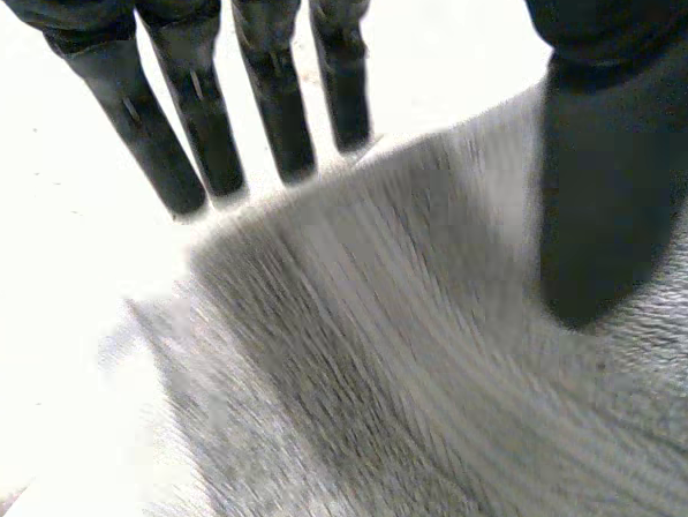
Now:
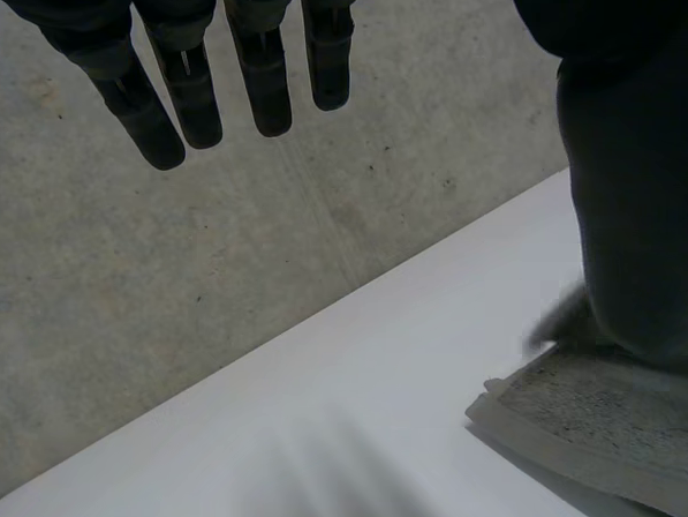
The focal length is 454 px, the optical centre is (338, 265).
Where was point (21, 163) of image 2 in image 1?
out of view
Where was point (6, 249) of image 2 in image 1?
out of view
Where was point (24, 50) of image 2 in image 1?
out of view
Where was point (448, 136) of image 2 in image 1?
out of view
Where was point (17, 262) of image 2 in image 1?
out of view
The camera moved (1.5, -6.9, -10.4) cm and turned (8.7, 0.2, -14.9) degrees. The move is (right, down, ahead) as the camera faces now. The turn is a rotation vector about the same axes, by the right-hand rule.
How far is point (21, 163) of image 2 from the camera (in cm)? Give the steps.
Match in image 1: out of view, so can't triangulate
Depth by eye ~ 52.9 cm
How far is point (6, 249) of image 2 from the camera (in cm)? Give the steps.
Match in image 1: out of view, so can't triangulate
Depth by eye ~ 53.1 cm
